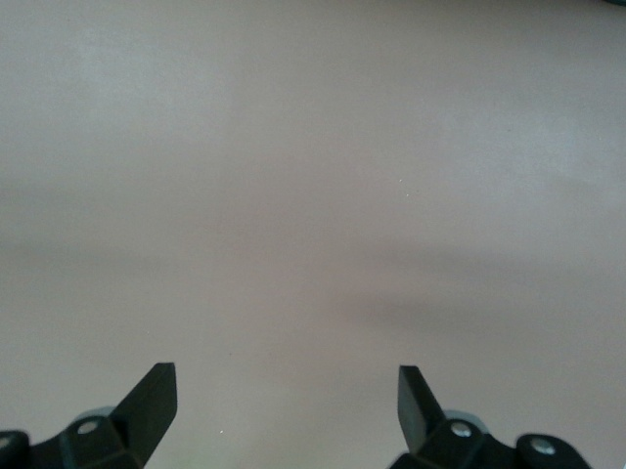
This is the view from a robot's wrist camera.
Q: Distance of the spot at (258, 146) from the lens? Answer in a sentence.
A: It's about 51.8 cm away.
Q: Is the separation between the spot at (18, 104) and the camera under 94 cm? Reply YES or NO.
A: YES
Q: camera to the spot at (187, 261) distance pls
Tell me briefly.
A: Roughly 54.9 cm from the viewpoint.
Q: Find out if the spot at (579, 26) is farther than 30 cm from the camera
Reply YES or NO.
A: YES
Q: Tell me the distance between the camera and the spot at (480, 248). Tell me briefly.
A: 55.6 cm, roughly.
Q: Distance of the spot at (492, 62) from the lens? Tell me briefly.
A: Estimated at 50.3 cm.
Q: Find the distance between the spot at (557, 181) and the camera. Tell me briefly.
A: Roughly 53.8 cm from the viewpoint.
